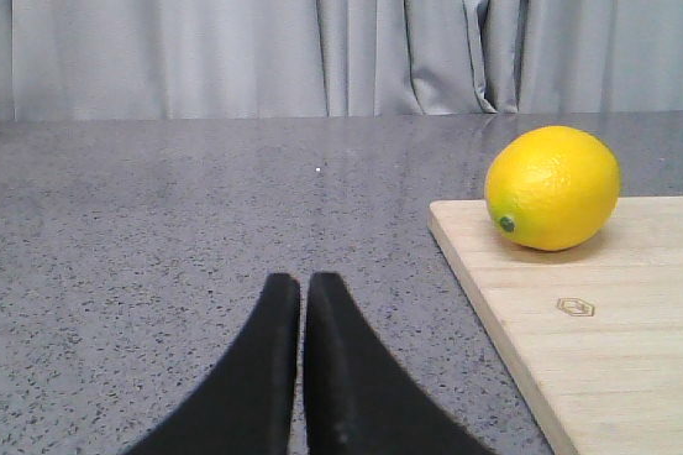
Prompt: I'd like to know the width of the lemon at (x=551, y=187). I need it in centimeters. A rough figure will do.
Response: 7

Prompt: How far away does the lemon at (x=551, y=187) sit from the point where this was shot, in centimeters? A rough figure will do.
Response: 32

